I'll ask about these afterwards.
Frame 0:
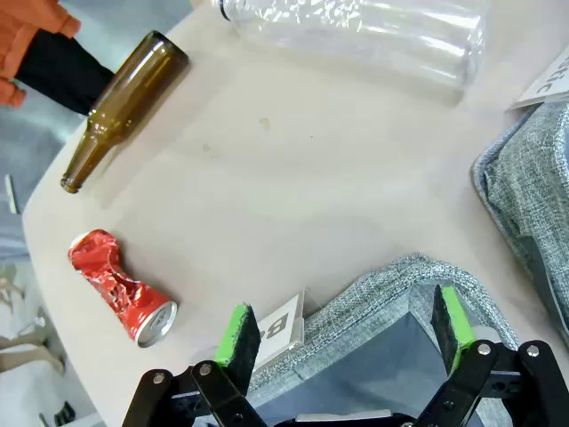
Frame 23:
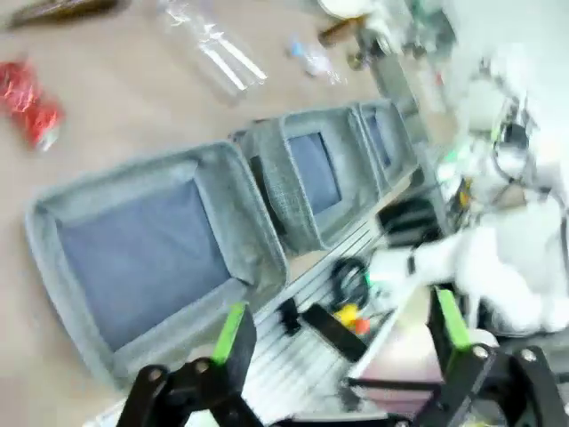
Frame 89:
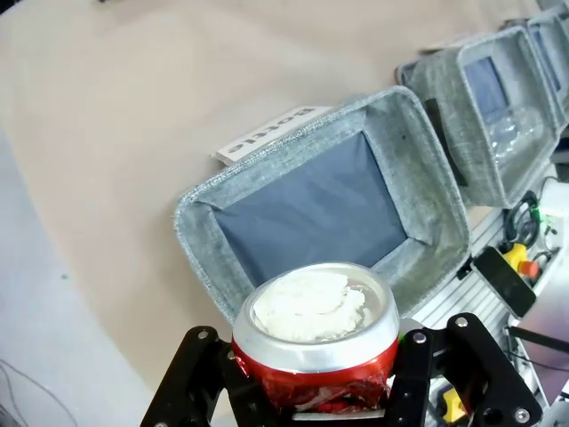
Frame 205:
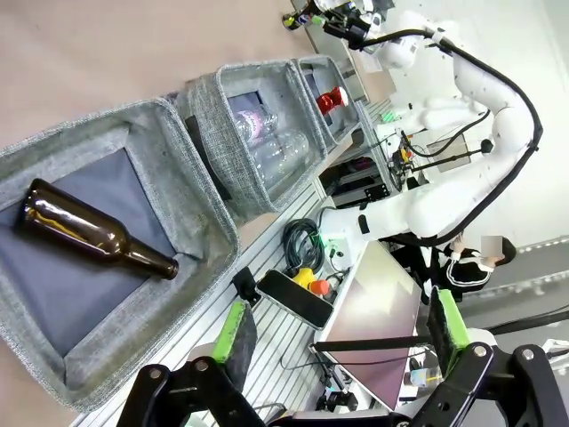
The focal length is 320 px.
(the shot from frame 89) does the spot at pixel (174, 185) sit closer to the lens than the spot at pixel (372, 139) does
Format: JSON {"value": true}
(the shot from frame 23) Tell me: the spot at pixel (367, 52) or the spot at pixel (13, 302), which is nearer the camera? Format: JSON {"value": "spot at pixel (13, 302)"}
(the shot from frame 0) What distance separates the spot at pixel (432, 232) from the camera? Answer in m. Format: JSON {"value_m": 0.223}
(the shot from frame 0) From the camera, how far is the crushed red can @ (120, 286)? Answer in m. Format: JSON {"value_m": 0.256}
